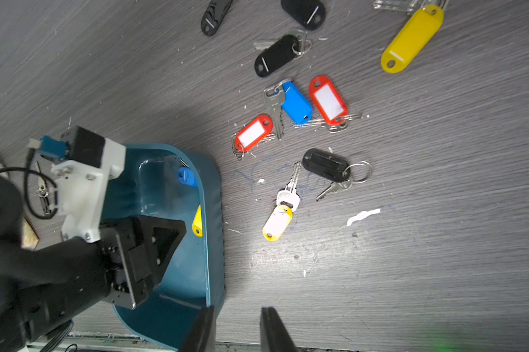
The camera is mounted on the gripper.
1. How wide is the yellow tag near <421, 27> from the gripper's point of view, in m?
Maybe 0.022 meters.
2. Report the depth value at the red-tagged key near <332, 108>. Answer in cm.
I'd estimate 22.0 centimeters.
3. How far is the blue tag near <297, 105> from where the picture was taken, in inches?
About 9.1 inches from the camera.
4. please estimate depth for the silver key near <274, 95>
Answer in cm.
23.9 centimeters from the camera.
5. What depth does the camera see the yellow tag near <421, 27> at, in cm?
Its depth is about 18.2 centimeters.
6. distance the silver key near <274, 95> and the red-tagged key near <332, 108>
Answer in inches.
Just about 2.4 inches.
